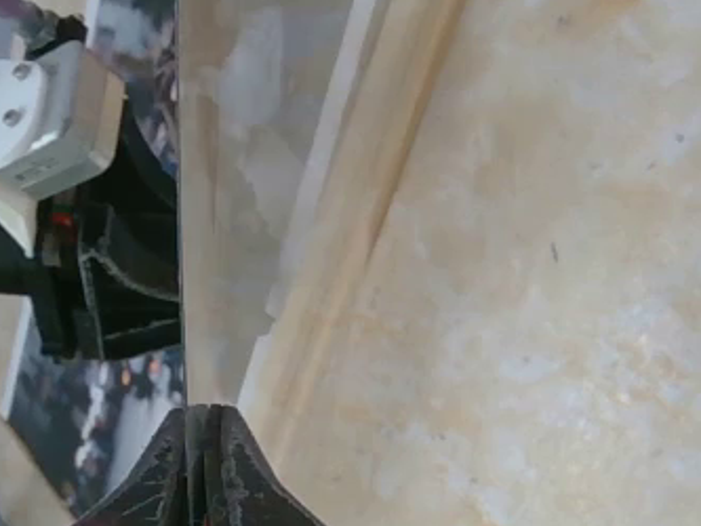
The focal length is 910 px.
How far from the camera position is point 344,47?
0.419 m

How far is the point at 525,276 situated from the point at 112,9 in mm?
382

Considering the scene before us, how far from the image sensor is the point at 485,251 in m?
0.358

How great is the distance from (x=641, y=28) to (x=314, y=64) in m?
0.162

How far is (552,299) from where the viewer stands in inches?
13.08

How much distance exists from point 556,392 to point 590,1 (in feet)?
0.450

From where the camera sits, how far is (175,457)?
11.3 centimetres

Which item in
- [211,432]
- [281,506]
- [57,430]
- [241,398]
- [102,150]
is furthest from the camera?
[57,430]

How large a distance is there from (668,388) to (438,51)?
0.164 metres

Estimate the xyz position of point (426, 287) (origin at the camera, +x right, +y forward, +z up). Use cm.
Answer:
(2.9, 37.7, -1.0)

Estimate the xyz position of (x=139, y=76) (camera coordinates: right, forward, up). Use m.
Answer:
(-0.133, 0.564, 0.117)

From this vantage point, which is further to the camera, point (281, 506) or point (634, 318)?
point (634, 318)

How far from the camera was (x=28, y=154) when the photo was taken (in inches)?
11.13

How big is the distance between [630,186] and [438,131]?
91mm

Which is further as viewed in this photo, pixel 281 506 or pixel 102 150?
pixel 102 150

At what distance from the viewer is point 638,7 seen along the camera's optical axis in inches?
12.62

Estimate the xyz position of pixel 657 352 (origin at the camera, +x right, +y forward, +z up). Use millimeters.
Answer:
(96, 302, -29)

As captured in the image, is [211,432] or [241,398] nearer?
[211,432]

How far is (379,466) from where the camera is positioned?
15.16 inches

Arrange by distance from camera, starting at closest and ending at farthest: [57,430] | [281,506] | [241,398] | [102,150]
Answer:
[281,506], [102,150], [241,398], [57,430]

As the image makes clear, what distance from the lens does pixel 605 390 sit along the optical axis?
31.4 cm

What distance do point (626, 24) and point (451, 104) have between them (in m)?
0.077

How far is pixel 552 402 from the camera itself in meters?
0.328
